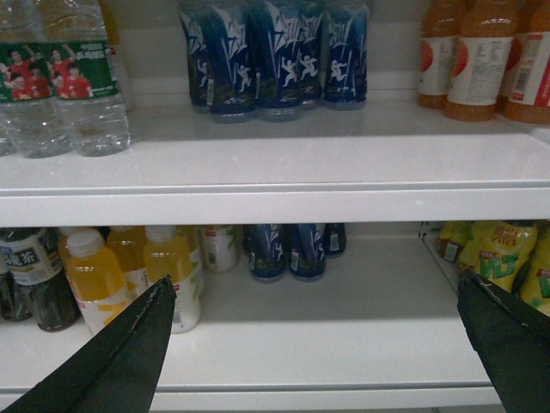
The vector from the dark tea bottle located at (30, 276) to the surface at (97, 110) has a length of 0.287 m.
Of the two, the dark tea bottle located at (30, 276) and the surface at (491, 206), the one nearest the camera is the surface at (491, 206).
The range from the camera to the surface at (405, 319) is 0.560 m.
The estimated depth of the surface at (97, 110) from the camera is 0.362 m.
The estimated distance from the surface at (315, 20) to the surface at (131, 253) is 0.429 m.
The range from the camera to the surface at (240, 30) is 0.445 m.
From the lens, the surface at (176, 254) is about 0.482 m away.
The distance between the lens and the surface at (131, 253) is 0.506 m.
